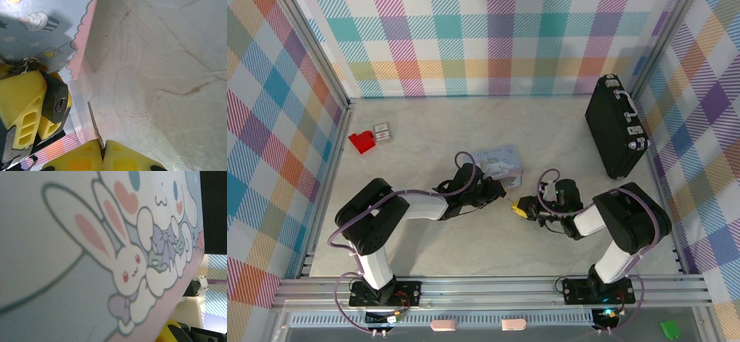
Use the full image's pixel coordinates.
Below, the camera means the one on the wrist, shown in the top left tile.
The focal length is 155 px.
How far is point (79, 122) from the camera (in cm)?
44.3
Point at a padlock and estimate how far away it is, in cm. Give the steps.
Location: (56, 99)
Edges: (54, 77), (55, 124)
Apparent span = sqrt((55 - 54)^2 + (124 - 77)^2) = 47 px
Physical span ≈ 3.4 cm
Distance from the camera = focal length * physical span / apparent span = 155 * 3.4 / 47 = 11.2 cm
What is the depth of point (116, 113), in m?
0.149
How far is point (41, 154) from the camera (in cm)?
73.0
